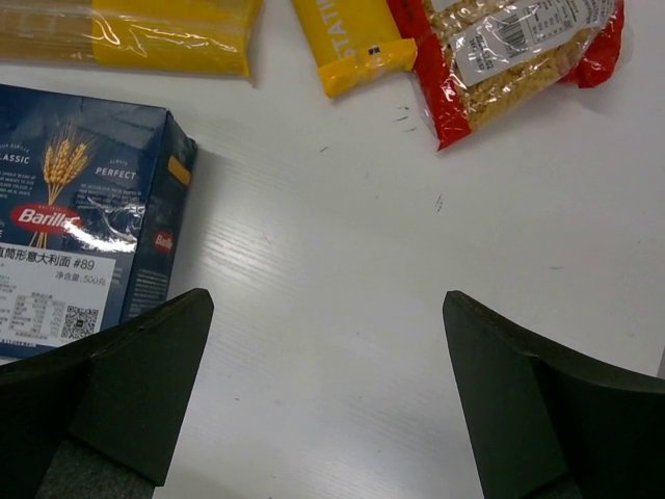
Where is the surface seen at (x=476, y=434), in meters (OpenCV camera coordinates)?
(0.038, 0.053, 0.115)

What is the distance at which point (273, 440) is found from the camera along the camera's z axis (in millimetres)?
339

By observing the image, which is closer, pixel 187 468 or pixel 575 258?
pixel 187 468

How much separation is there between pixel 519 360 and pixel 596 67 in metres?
0.371

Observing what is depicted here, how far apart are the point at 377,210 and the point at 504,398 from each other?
0.941 ft

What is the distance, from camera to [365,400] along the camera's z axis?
0.346 metres

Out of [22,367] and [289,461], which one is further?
[289,461]

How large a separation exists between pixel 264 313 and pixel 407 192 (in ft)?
0.554

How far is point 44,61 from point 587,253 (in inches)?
21.30

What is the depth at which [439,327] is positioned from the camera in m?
0.358

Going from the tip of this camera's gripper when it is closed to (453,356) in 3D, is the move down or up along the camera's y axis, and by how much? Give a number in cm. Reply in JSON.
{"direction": "down", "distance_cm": 1.8}

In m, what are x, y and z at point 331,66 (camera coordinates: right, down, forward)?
(-0.009, -0.162, 0.366)

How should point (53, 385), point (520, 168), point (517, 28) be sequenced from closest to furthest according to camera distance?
point (53, 385) → point (517, 28) → point (520, 168)

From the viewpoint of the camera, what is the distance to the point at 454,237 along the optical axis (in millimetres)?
372

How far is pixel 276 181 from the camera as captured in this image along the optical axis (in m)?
0.375

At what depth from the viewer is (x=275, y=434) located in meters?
0.340

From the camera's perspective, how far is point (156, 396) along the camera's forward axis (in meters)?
0.107

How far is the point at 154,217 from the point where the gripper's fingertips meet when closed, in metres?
0.214

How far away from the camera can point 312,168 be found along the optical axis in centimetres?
37.8

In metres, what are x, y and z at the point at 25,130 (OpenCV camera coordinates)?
(-0.238, -0.087, 0.304)

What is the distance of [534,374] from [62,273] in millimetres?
312

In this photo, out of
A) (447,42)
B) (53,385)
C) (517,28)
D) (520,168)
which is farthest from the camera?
(520,168)

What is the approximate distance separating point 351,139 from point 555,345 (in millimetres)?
317

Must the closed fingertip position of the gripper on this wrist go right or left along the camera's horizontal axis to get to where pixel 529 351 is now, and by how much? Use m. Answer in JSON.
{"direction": "right", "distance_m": 0.047}

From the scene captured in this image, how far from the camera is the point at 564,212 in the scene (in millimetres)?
380

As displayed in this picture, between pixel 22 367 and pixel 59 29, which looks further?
pixel 59 29

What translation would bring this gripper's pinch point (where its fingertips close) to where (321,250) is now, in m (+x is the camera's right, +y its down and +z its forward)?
(-0.012, -0.016, 0.217)
